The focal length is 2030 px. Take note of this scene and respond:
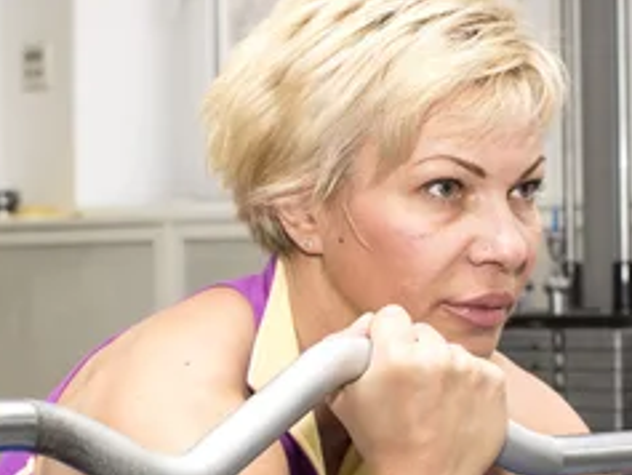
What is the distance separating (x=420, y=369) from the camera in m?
1.19

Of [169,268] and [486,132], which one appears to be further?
[169,268]

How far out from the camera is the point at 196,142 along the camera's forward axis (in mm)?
5377

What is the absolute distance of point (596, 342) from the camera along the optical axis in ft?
9.69

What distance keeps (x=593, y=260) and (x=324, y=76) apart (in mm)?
1986

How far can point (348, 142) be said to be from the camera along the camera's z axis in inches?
56.4

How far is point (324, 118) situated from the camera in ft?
4.68

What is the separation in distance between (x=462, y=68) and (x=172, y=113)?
4.02 m

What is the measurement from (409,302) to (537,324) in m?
1.63

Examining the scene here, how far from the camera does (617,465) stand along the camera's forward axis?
4.36 feet

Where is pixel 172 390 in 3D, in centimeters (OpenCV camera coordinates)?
(-10, 10, 136)

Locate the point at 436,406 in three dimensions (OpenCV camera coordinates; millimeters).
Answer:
(72, 101, 1208)

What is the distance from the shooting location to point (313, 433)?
147cm

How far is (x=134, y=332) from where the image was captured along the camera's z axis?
1450mm

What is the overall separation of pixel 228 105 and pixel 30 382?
369 cm

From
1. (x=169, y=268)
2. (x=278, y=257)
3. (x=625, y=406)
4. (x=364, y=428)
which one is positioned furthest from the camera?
(x=169, y=268)

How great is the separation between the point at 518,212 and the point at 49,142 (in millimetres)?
3993

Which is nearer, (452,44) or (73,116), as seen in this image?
(452,44)

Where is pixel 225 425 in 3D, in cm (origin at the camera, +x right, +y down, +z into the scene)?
(-5, 11, 115)

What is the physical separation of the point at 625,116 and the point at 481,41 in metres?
1.87

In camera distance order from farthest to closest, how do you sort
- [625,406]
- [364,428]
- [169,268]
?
[169,268], [625,406], [364,428]

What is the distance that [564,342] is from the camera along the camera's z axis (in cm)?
300
